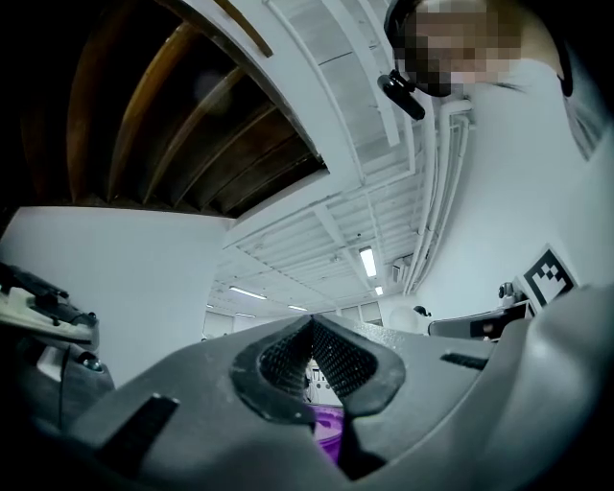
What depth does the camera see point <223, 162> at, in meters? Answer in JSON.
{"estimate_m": 0.90}
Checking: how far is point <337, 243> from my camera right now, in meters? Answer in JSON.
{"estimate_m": 2.16}
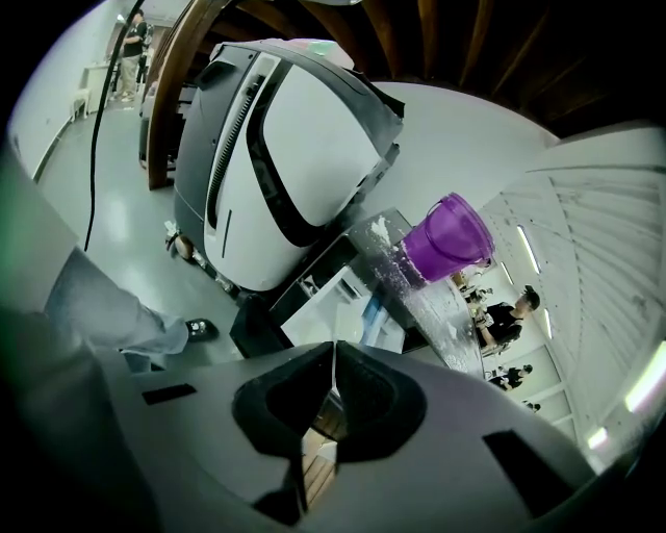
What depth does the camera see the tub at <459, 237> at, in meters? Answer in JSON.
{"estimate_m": 0.26}
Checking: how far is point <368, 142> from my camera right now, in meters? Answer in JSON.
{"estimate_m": 0.32}
